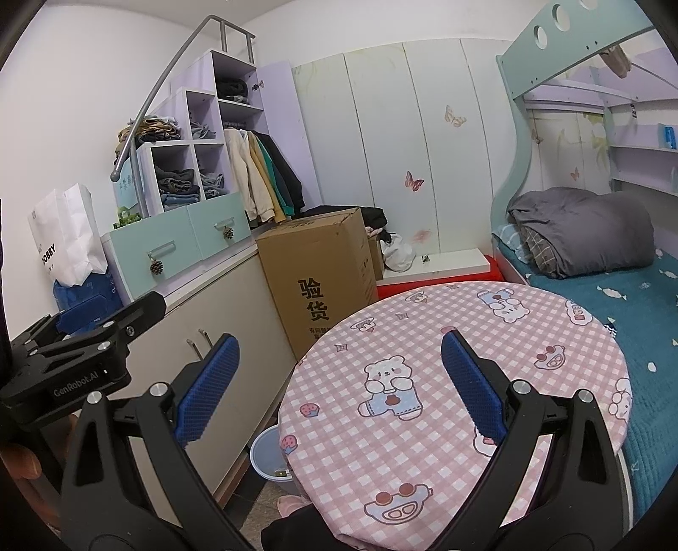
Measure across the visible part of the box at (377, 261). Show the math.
Physical span ~ 25.0 cm
Edge pixels: (373, 236), (381, 279)
Span in the image = sqrt((381 - 373)**2 + (279 - 236)**2) = 44 px
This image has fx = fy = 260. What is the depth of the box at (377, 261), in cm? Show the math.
Distance = focal length * physical span / span in the image = 260 * 25.0 / 44 = 147.7 cm
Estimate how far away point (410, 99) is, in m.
1.387
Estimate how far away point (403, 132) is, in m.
1.480
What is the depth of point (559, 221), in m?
0.913
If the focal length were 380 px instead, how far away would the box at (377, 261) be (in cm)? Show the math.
Distance = focal length * physical span / span in the image = 380 * 25.0 / 44 = 215.9 cm
